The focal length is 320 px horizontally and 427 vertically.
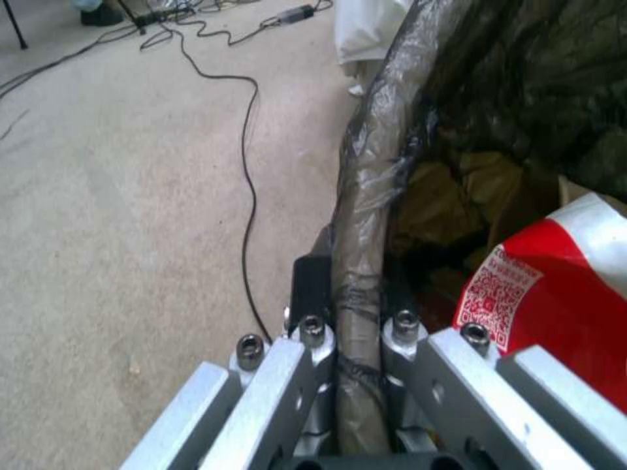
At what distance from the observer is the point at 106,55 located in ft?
4.698

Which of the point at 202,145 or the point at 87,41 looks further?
the point at 87,41

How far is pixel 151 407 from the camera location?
0.474 meters

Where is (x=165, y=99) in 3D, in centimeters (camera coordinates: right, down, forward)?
(-51.5, -36.8, 110.3)

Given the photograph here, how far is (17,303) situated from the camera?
62.5cm

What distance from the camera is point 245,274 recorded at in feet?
1.998

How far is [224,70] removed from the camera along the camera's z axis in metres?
1.200

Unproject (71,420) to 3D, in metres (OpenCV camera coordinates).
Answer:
(-0.364, 0.203, 0.474)

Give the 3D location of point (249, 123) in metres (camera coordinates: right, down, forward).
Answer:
(-0.192, -0.263, 0.952)

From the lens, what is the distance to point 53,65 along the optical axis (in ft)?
4.628

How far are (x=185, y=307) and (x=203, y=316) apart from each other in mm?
43

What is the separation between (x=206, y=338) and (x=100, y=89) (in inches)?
42.49

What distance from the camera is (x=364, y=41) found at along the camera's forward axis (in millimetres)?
649

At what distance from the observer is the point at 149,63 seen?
4.309 feet

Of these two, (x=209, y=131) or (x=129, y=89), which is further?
(x=129, y=89)

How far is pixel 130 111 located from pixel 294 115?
1.899 feet

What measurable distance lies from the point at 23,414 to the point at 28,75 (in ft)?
4.550

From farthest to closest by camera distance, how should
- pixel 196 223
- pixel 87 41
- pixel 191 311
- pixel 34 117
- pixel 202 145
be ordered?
1. pixel 87 41
2. pixel 34 117
3. pixel 202 145
4. pixel 196 223
5. pixel 191 311

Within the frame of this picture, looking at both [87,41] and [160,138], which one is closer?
[160,138]

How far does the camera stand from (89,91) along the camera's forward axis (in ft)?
3.952

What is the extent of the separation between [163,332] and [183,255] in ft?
0.468

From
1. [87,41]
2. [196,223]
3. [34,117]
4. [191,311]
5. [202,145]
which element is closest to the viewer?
[191,311]

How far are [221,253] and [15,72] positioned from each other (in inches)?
58.14
